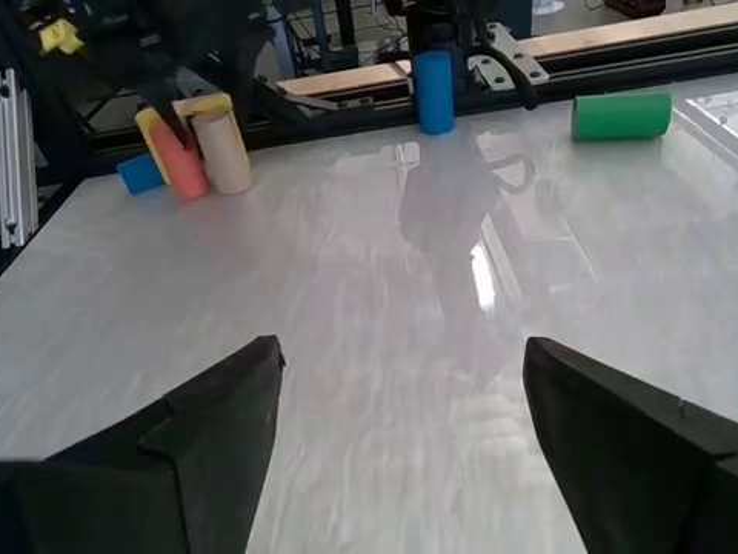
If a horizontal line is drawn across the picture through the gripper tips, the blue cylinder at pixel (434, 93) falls above it.
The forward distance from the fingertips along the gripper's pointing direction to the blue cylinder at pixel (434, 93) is 33.7 centimeters.
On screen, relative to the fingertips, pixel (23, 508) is lower.
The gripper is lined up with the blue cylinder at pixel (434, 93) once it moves 5.2 centimeters to the right and 5.2 centimeters up.
